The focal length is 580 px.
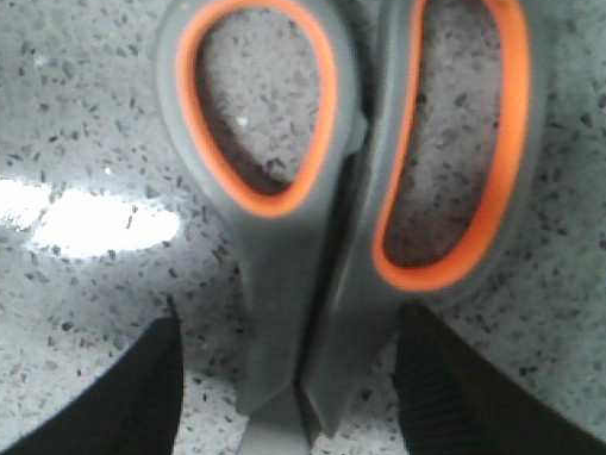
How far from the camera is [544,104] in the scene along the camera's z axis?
11.7 centimetres

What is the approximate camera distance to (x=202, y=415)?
0.457 feet

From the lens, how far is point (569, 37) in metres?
0.123

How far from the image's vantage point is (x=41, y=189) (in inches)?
5.06

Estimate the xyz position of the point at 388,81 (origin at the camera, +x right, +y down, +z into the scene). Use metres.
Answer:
(0.017, -0.029, 0.115)

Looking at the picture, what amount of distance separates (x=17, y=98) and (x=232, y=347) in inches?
2.86

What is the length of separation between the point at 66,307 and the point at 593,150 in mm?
122

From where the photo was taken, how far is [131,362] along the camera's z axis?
95 millimetres

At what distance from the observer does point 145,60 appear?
123 millimetres

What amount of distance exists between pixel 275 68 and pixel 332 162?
25mm

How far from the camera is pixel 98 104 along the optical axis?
0.125 metres

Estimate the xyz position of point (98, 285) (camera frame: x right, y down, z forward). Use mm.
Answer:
(-46, 13, 133)

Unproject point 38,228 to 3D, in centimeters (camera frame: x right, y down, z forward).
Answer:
(-5.9, 0.0, 13.0)

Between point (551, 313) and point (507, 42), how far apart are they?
62 millimetres

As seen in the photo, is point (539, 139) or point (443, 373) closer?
point (443, 373)

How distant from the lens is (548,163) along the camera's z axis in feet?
0.419

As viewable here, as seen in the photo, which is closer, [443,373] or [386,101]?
[443,373]

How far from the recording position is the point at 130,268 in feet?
0.434

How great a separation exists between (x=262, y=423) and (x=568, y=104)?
96mm

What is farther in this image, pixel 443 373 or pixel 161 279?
pixel 161 279

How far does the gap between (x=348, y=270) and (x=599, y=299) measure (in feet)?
0.195

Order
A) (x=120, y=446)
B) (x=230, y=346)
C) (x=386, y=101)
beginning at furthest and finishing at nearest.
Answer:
1. (x=230, y=346)
2. (x=386, y=101)
3. (x=120, y=446)

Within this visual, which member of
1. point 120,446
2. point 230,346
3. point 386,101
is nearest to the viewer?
point 120,446
